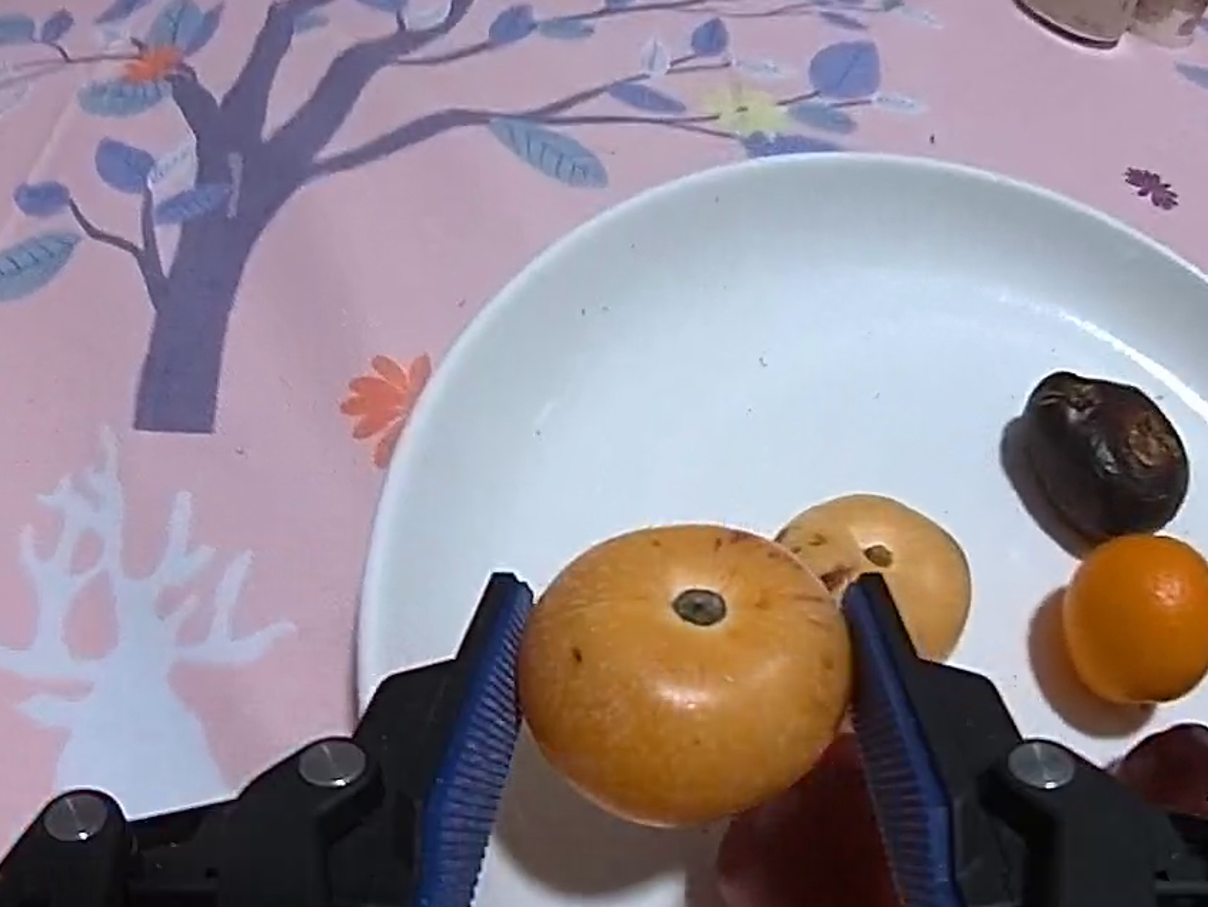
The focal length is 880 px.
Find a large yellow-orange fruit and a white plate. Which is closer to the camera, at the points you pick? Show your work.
Large yellow-orange fruit: at (681, 693), depth ≈ 9.6 cm
White plate: at (696, 296), depth ≈ 21.3 cm
Depths: 9.6 < 21.3
Closer to the camera: large yellow-orange fruit
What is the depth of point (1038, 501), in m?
0.203
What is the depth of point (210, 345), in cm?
20.4
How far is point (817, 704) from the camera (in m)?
0.100
